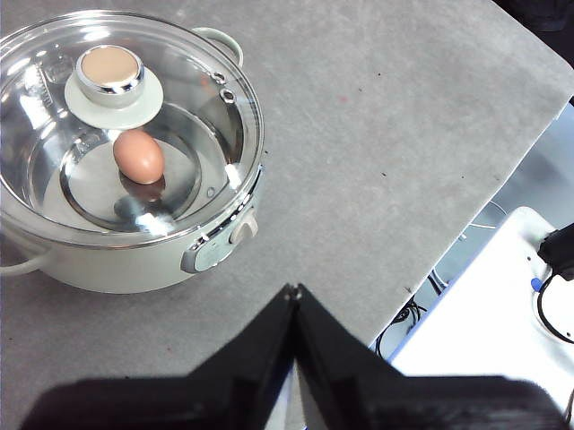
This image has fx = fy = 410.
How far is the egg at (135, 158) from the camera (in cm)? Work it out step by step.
Real size ≈ 4.4 cm
Edges: (118, 167), (159, 146)
Apparent size = √((159 - 118)² + (167 - 146)²) = 46 px
Distance = focal length × real size / apparent size = 410 × 4.4 / 46 = 39.2 cm
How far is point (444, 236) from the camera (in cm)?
53.1
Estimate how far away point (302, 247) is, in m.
0.483
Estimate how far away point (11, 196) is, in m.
0.300
